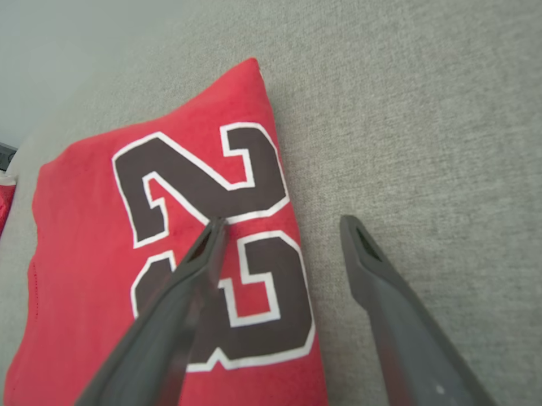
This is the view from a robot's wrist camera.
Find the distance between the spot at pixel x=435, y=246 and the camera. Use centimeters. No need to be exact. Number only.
9
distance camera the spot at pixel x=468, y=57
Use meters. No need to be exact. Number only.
0.10
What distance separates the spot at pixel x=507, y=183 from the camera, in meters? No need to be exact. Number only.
0.09
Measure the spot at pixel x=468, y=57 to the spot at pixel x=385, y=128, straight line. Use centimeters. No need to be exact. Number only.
4
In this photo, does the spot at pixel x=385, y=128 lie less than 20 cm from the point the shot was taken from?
Yes.
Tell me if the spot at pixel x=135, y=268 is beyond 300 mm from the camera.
No.
